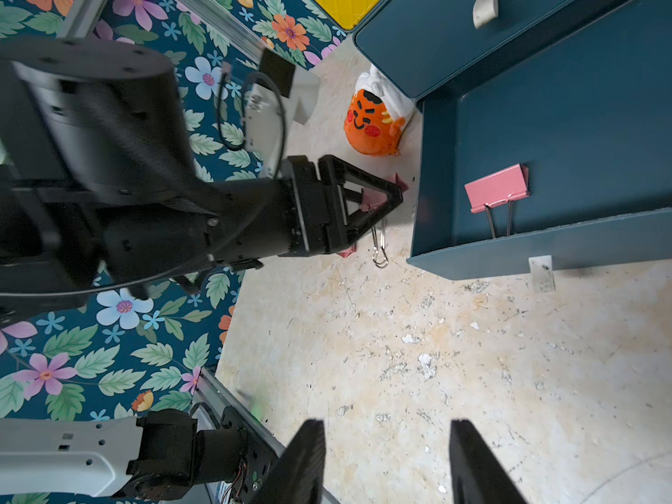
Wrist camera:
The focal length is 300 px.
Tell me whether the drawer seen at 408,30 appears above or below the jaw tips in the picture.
Above
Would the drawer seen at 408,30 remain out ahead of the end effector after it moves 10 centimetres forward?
Yes
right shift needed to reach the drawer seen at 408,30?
Yes
